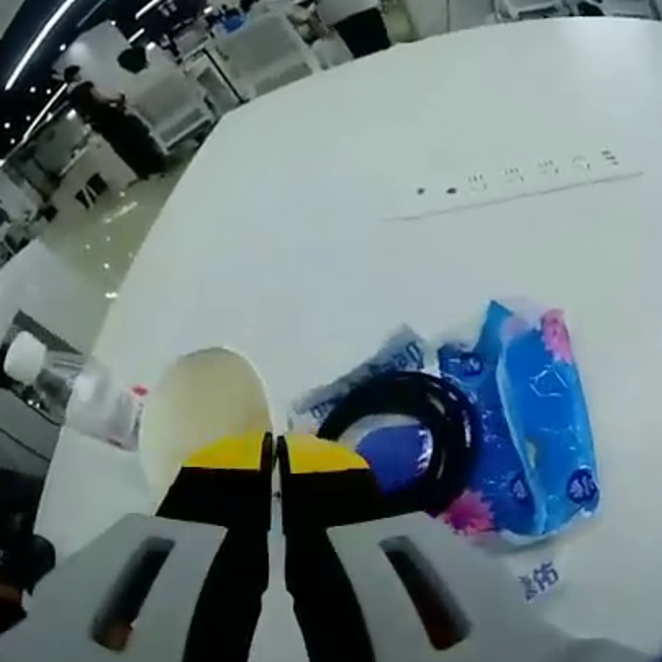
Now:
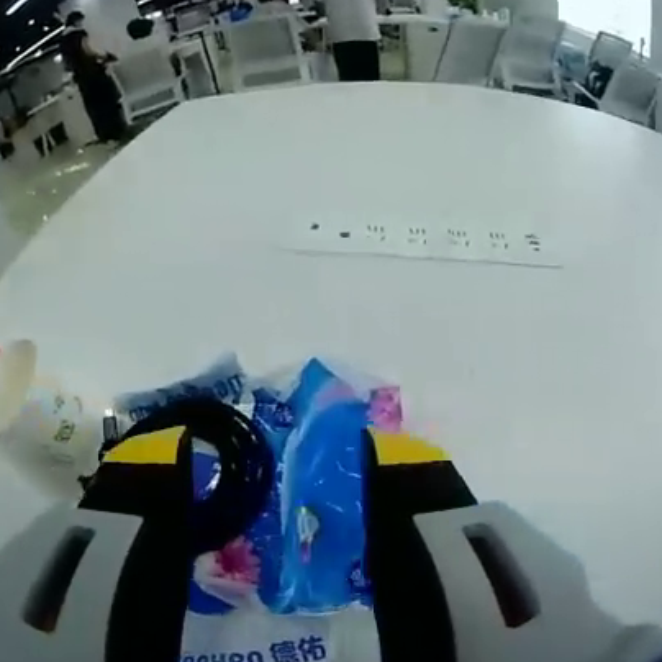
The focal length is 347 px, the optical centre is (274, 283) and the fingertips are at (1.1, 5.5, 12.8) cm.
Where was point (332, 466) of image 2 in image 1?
[530, 393]
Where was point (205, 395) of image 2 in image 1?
[387, 371]
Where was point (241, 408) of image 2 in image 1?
[428, 371]
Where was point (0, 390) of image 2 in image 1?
[172, 429]
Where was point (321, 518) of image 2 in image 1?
[537, 443]
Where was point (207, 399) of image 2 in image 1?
[390, 373]
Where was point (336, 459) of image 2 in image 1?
[532, 386]
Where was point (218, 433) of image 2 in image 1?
[412, 402]
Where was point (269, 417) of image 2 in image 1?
[456, 370]
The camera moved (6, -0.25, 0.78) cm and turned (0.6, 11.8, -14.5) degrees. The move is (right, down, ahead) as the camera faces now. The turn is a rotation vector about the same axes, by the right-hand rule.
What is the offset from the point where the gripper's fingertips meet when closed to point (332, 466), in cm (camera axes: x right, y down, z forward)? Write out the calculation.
Same point in image 1: (530, 393)
Lens distortion: too large to triangulate
Depth: about 15.4 cm
Right of the camera: about 2.9 cm
Down from the camera: about 9.1 cm
Offset = (right, down, depth) - fingertips = (2.9, 9.1, 15.4) - (1.1, 5.5, 12.8) = (1.8, 3.6, 2.6) cm
Between the fingers? no
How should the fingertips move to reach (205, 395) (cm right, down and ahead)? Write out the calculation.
Same point in image 1: (387, 371)
Lens distortion: too large to triangulate
Depth: about 22.3 cm
Right of the camera: about -4.6 cm
Down from the camera: about 7.6 cm
Offset = (right, down, depth) - fingertips = (-4.6, 7.6, 22.3) - (1.1, 5.5, 12.8) = (-5.7, 2.1, 9.5) cm
Between the fingers? no
